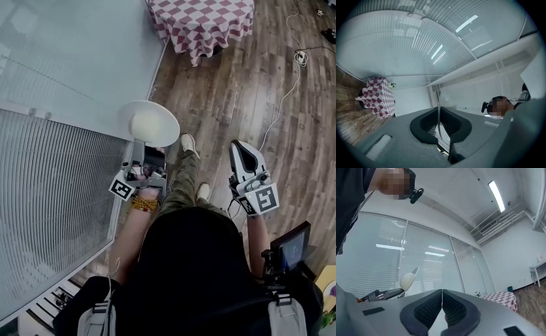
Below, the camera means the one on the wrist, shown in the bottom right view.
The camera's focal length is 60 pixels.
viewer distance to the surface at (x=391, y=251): 0.8m
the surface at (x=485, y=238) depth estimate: 2.8m
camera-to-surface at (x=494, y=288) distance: 2.1m
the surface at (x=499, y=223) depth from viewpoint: 2.1m
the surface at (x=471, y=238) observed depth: 2.9m
